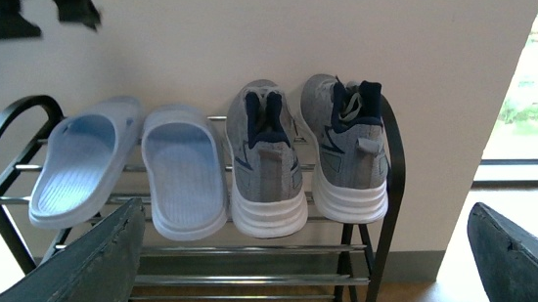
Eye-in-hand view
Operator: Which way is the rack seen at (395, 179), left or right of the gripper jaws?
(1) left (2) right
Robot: (2) right
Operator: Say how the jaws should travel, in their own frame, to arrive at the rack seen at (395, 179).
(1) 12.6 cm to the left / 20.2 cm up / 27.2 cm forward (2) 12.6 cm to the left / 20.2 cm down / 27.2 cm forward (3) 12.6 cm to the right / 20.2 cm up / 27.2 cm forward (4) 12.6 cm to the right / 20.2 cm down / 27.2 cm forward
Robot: (4) 12.6 cm to the right / 20.2 cm down / 27.2 cm forward
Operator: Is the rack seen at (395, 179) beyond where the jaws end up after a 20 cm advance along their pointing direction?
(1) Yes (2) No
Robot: (1) Yes
